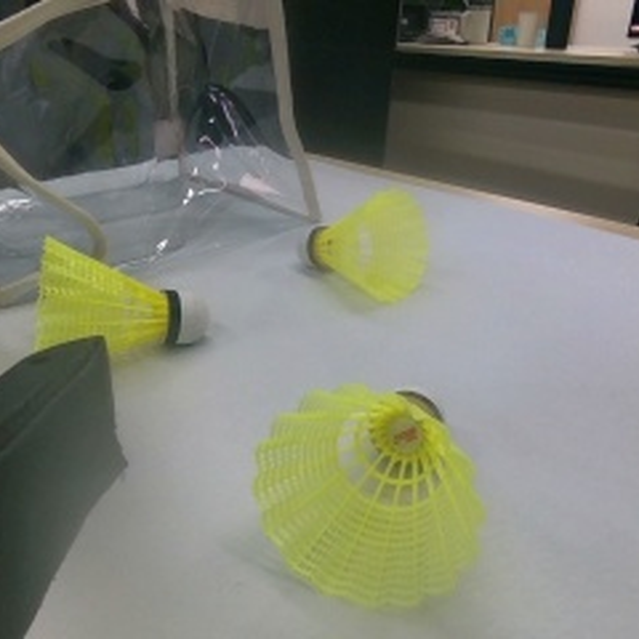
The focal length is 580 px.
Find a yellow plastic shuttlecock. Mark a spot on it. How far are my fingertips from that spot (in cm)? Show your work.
Where the fingertips would meet: at (377, 352), depth ≈ 11.2 cm
Yellow plastic shuttlecock: at (374, 512), depth ≈ 18.6 cm
Ahead = object depth - fingertip depth = 18.6 - 11.2 = 7.4 cm
Right of the fingertips ≈ 0.5 cm
Down from the fingertips ≈ 5.6 cm
Total distance = √(ahead² + right² + down²) = √(7.4² + 0.5² + 5.6²) = 9.3 cm
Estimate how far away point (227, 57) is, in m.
0.396
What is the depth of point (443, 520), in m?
0.173
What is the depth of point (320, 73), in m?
1.224
